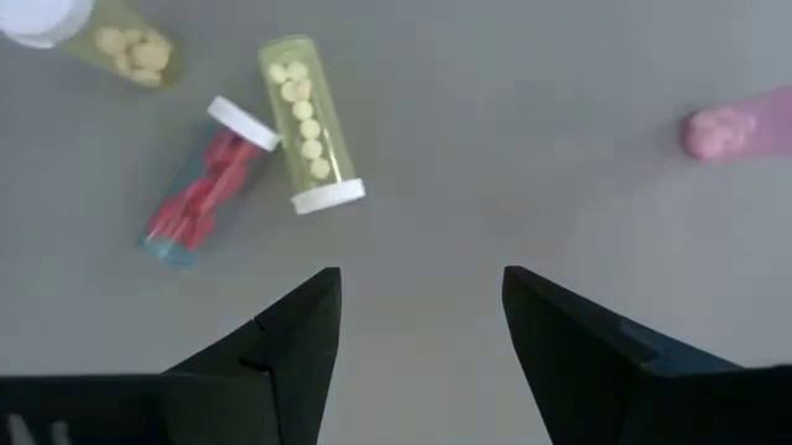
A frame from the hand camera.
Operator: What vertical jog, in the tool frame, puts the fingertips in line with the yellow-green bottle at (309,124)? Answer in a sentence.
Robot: The up/down offset of the yellow-green bottle at (309,124) from the tool axis, in the end effector's frame, is 3.6 centimeters up.
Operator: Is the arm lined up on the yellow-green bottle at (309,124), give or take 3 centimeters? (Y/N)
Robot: N
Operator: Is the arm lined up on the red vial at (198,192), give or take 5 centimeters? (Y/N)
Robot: N
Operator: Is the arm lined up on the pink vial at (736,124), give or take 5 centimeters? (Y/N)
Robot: N
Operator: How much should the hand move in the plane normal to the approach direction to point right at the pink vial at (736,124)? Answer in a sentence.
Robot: To line the gripper up with the pink vial at (736,124) in its own frame, it should move 12.2 centimeters right and 3.6 centimeters up.
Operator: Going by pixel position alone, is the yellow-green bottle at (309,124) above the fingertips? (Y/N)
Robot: Y.
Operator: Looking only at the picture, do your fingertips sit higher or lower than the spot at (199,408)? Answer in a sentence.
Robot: In the picture, the fingertips appear higher than the spot at (199,408).
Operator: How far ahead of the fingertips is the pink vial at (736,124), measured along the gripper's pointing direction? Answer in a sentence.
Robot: Only counting the approach direction, the pink vial at (736,124) is forward of the fingertip plane by 6.1 centimeters.
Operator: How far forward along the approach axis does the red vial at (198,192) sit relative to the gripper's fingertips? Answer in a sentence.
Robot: Depth-wise, along the approach, the red vial at (198,192) lies in front of the fingers by 4.7 centimeters.
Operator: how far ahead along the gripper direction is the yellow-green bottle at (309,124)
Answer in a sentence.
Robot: The axial distance from the jaws to the yellow-green bottle at (309,124) is 6.2 centimeters.
